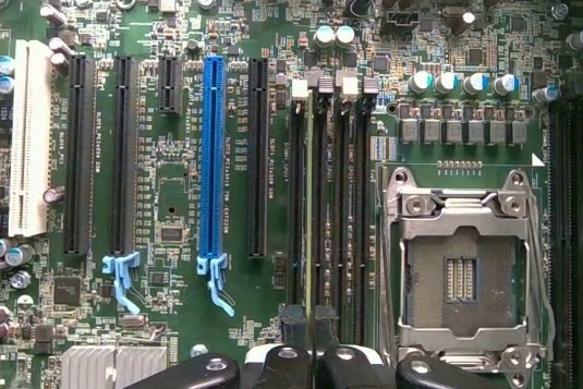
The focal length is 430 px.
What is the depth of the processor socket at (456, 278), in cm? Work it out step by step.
Actual span ≈ 6.9 cm
Edges: (398, 277), (544, 280)
Span in pixels = √((544 − 398)² + (280 − 277)²) = 146 px
Distance from the camera = focal length × actual span / span in pixels = 430 × 6.9 / 146 = 20.3 cm
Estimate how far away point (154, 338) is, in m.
0.20
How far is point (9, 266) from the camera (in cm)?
19.1
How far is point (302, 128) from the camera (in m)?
0.20
